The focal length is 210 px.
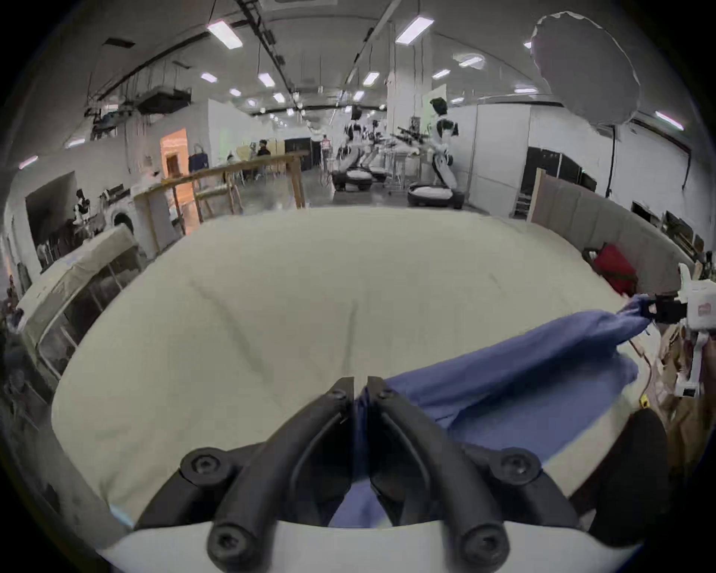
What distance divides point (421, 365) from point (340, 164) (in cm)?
375.2

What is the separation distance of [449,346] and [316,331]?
21.3cm

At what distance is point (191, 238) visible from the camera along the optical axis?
69.6 cm

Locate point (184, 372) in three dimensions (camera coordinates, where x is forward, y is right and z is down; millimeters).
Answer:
(239, -271, 132)

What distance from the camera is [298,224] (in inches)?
30.08

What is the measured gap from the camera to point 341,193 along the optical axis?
342.9cm

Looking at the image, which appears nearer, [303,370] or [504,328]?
[303,370]

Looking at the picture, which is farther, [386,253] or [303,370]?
[386,253]

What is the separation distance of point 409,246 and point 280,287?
38.7cm

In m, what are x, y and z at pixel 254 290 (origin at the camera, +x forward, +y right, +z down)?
(0.416, -0.219, 0.006)

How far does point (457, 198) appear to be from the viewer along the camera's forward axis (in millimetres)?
2258

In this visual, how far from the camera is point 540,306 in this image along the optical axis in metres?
0.388

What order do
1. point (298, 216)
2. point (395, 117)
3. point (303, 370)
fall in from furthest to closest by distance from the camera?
point (395, 117) → point (298, 216) → point (303, 370)

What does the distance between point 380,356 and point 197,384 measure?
27.6 cm

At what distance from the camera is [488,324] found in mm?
345

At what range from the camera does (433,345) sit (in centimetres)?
31.0

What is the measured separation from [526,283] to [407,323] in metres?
0.406

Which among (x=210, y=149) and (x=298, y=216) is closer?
(x=298, y=216)

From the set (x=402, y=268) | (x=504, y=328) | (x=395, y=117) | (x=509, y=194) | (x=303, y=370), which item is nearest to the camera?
(x=303, y=370)

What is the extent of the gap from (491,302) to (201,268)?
745 mm

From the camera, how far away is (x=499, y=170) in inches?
86.48

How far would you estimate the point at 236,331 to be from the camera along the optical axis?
31.9 centimetres

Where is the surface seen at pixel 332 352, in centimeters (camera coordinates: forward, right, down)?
(29.7, -3.8, 9.4)
